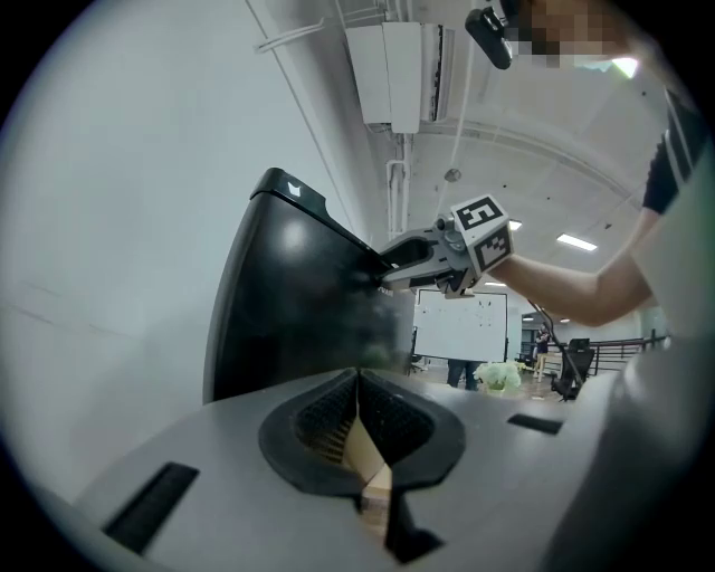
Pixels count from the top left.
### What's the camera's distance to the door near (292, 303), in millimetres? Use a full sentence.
The distance from the camera to the door near (292, 303) is 137 mm.

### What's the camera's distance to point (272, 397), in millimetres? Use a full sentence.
The distance from the camera to point (272, 397) is 64 mm.

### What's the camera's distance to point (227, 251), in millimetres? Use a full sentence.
The distance from the camera to point (227, 251) is 477 mm.

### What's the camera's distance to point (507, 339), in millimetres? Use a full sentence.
The distance from the camera to point (507, 339) is 1710 mm.

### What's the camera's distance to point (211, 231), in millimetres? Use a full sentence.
The distance from the camera to point (211, 231) is 409 mm.

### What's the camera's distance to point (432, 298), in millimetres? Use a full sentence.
The distance from the camera to point (432, 298) is 2231 mm.

